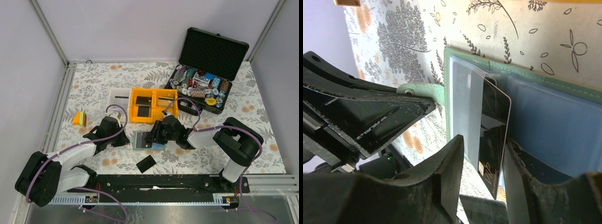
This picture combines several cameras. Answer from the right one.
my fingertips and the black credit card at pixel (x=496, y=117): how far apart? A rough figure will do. 2 centimeters
